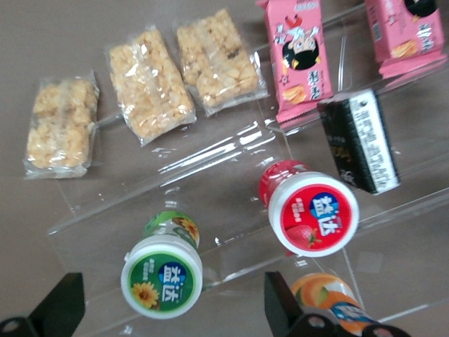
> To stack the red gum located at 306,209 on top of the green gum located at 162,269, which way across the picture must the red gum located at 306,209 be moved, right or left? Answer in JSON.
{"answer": "left"}
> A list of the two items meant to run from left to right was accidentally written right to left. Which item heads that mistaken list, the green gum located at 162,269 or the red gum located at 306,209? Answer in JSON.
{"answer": "the red gum"}
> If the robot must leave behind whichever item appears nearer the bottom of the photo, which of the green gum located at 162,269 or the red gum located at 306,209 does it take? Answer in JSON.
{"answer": "the red gum"}
